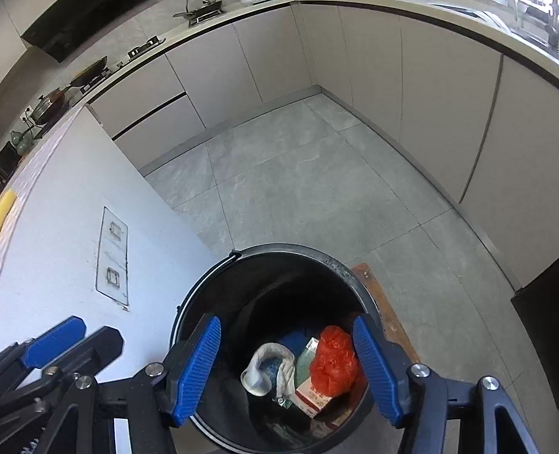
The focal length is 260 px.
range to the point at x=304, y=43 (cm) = 141.6
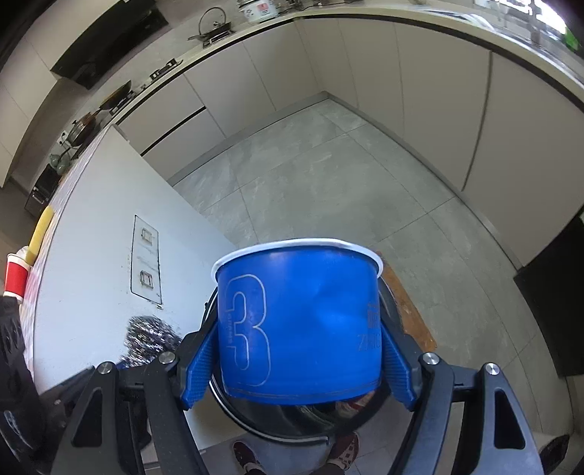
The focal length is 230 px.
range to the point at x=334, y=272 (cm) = 8.0
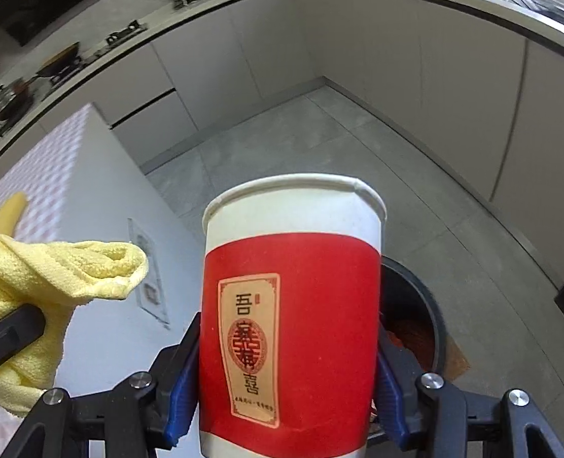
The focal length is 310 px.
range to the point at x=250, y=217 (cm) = 8.3
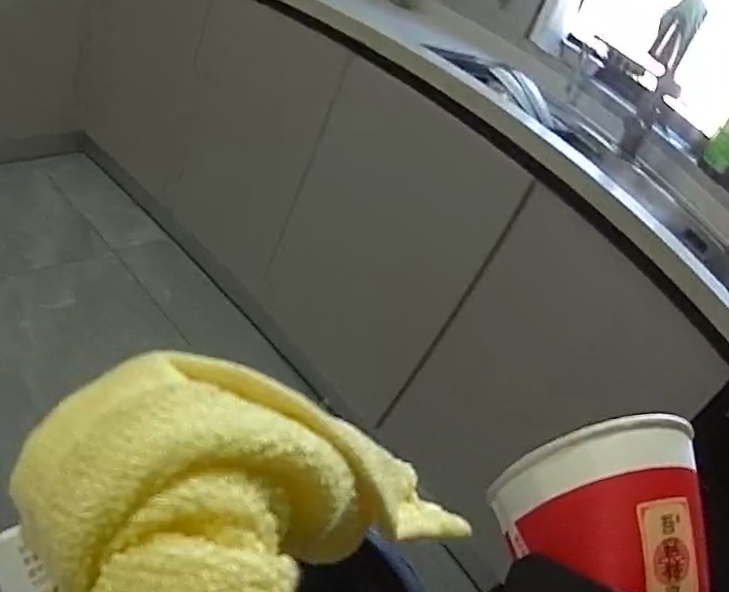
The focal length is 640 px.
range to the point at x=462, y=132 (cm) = 107.1
